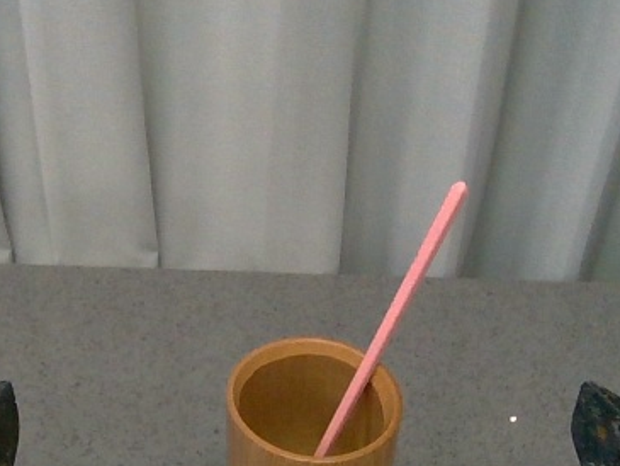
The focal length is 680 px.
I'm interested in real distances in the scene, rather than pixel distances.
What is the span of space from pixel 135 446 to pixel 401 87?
1.193 feet

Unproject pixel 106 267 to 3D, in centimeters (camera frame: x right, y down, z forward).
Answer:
(-19.2, 3.3, 61.8)

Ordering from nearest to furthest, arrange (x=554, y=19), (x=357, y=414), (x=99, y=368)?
(x=357, y=414), (x=99, y=368), (x=554, y=19)

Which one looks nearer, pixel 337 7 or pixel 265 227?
pixel 337 7

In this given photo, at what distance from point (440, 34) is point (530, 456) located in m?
0.32

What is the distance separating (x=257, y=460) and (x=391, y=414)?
6.4 centimetres

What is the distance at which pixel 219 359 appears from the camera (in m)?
0.52

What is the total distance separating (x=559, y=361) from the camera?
55.1 centimetres

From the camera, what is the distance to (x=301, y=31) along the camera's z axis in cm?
52.3

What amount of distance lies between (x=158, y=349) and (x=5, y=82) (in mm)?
262

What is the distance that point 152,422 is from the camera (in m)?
0.46

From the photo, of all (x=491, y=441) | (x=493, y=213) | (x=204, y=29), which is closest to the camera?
(x=491, y=441)

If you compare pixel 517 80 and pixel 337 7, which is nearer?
pixel 337 7

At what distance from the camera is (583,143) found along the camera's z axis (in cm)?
60.6

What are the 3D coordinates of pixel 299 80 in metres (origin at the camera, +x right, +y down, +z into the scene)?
(-0.009, -0.120, 0.542)

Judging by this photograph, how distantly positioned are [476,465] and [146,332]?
0.877ft

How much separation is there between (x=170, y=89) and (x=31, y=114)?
122 mm

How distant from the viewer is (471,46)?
54.7 centimetres

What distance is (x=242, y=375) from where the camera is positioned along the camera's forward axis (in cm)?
32.3

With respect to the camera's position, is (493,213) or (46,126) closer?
(46,126)

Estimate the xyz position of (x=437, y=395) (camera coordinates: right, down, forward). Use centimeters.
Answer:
(9.2, 11.9, 50.7)

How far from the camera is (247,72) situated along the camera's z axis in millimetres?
542

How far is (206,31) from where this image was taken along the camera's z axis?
1.764 ft
